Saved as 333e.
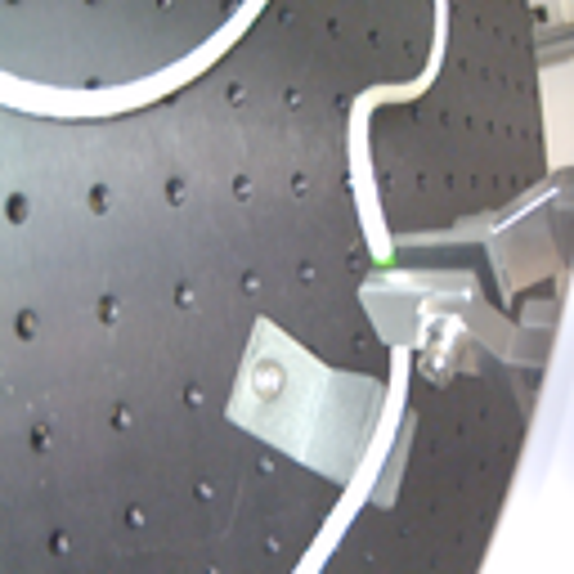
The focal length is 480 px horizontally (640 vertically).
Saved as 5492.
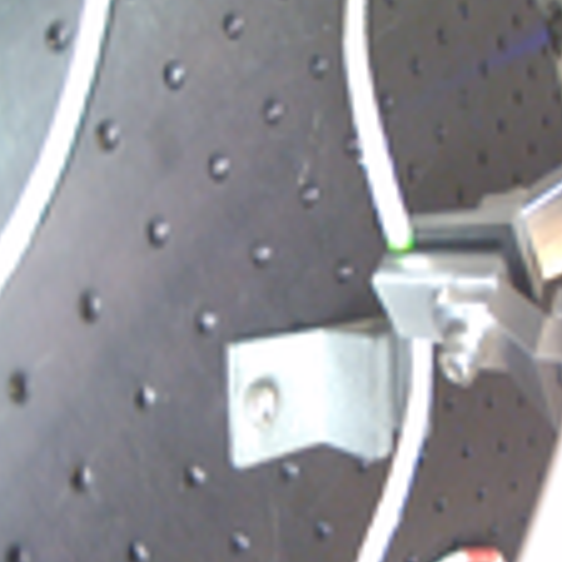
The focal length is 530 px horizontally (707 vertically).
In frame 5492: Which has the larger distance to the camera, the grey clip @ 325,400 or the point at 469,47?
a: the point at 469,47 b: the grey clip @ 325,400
a
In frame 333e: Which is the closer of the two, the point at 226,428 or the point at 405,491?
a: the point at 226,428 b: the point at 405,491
a
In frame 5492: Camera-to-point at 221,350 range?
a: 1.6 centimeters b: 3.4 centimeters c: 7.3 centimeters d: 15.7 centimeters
d
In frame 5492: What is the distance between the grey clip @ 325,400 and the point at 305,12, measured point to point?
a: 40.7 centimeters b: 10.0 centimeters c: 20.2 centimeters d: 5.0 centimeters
b
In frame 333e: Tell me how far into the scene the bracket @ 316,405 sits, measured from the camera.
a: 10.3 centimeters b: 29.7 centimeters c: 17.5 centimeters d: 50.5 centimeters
c
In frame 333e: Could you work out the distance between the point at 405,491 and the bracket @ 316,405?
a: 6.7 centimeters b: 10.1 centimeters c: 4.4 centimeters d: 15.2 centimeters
a
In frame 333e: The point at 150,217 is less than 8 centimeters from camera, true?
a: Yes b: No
b
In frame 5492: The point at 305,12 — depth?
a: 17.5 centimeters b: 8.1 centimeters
a
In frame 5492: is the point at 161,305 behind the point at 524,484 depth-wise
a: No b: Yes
a
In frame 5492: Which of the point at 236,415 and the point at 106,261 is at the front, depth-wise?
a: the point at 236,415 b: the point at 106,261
b
